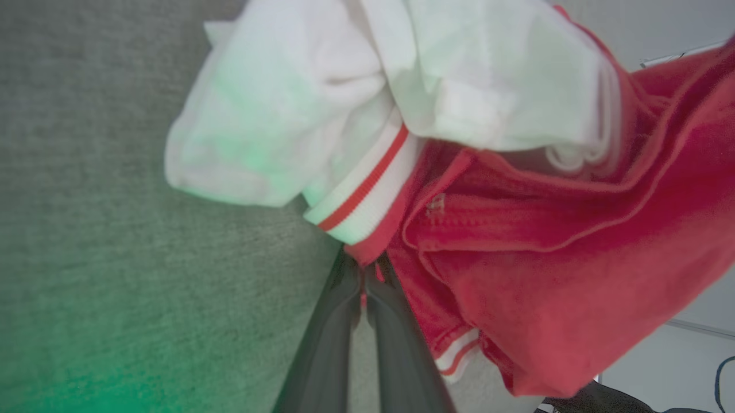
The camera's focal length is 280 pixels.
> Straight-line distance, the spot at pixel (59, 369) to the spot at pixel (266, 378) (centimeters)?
About 4.8 cm.
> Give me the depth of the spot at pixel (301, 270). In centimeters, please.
8.5 cm.
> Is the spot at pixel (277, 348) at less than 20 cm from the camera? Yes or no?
Yes
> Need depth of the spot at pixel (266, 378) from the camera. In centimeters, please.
I'd estimate 8.2 cm.
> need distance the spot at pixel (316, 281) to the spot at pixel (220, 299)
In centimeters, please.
Just about 2.7 cm.
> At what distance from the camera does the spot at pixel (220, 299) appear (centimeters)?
Its depth is about 7.3 cm.
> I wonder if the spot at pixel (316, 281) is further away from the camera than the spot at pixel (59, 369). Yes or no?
Yes
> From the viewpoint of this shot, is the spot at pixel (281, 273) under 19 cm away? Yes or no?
Yes
